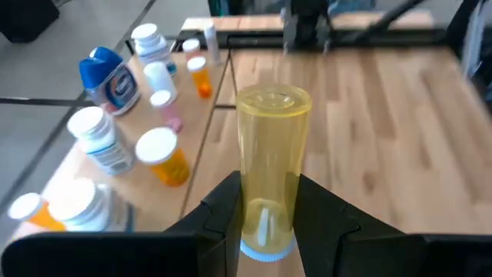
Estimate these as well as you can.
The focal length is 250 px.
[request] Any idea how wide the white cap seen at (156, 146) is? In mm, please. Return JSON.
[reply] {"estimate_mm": 47}
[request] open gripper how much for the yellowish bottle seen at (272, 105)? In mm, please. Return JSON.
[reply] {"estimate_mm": 21}
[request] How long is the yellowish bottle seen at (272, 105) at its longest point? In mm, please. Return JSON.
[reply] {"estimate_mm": 68}
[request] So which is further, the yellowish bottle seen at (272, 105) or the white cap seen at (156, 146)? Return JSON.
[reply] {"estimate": "white cap"}
